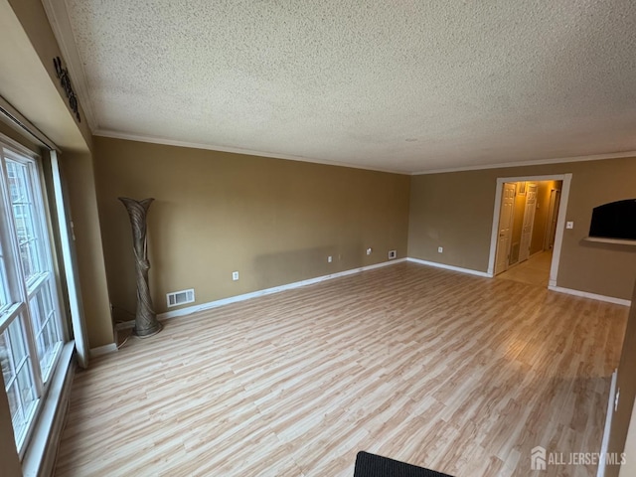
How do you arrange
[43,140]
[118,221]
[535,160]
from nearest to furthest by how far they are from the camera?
[43,140]
[118,221]
[535,160]

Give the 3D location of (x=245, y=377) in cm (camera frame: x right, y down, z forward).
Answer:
(-63, 122, 220)

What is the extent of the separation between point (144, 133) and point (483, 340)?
14.6 ft

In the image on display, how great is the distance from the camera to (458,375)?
7.33 ft

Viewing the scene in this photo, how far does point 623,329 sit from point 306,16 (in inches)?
187

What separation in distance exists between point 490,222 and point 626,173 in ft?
6.01

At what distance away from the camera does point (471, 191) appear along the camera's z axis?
5246mm

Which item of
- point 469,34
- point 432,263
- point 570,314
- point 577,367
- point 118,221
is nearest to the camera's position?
point 469,34

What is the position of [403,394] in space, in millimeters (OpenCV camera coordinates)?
(689, 1246, 2010)

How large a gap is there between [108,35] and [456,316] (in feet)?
13.5

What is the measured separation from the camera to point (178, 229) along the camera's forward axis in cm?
327

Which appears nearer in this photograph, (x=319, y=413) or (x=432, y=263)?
(x=319, y=413)

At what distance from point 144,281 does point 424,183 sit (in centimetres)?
585

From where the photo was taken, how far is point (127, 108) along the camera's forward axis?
2.07m

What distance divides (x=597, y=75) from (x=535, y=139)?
174cm

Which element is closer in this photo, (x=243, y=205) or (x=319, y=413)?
(x=319, y=413)

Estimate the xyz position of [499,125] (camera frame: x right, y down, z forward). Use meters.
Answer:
(1.75, -1.09, 2.42)

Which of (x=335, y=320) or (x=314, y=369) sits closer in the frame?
(x=314, y=369)

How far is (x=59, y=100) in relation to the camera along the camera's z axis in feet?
4.03

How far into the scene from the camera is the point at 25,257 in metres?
1.78

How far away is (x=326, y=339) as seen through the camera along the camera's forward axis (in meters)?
2.80

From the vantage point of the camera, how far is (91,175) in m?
2.29

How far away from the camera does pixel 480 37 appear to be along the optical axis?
3.79ft
